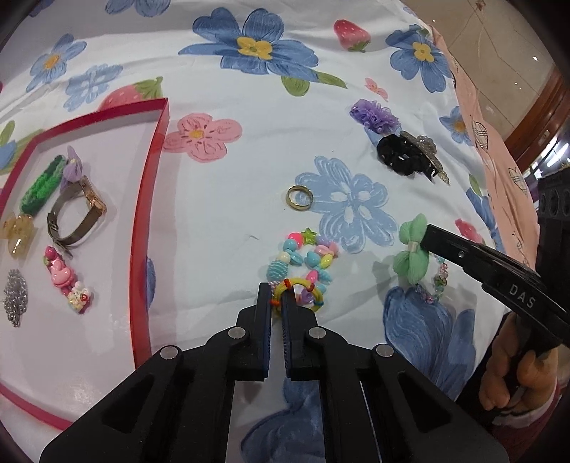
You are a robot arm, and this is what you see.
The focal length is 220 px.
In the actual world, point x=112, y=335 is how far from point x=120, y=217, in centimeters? 8.7 cm
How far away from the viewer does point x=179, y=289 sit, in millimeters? 124 mm
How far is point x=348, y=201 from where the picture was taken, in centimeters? 20.1 cm
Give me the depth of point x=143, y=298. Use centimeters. 10.9 cm
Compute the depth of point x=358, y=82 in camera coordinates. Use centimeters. 40.1 cm
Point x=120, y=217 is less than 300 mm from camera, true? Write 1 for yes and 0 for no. 1
